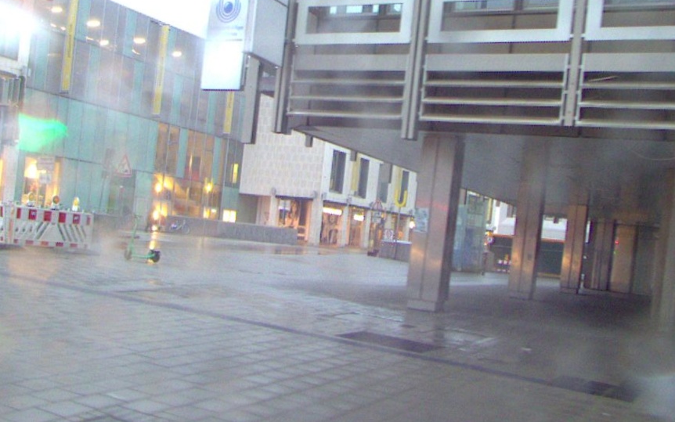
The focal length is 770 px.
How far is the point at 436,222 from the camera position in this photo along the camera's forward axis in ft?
45.8

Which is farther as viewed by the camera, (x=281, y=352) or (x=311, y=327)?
(x=311, y=327)

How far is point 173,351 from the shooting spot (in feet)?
24.6

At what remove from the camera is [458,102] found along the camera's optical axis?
1225 cm

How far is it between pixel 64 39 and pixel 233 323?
55.3m

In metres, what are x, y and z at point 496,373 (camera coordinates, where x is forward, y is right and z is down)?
(8.54, 1.75, 1.73)

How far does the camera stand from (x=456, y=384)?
7.70 m

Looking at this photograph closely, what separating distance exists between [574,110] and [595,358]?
11.5 feet

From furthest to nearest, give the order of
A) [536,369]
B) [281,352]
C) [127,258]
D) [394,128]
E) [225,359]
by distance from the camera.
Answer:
[127,258] → [394,128] → [536,369] → [281,352] → [225,359]

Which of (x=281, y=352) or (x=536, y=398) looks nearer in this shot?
(x=536, y=398)

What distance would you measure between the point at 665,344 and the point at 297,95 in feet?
24.1

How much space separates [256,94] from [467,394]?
1014 cm

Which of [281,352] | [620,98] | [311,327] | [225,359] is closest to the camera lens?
[225,359]

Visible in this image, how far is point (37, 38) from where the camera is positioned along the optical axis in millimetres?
57418

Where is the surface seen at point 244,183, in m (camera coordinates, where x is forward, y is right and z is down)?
(79.47, -9.64, -2.66)

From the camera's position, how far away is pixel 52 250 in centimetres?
2042

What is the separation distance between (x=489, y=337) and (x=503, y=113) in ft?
12.1

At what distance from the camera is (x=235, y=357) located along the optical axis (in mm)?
7666

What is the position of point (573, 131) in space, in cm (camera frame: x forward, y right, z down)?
(1259, 377, -122)

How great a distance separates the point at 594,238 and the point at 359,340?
2722 cm

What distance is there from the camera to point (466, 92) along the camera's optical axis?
44.0ft

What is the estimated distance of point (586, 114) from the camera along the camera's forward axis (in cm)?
1254
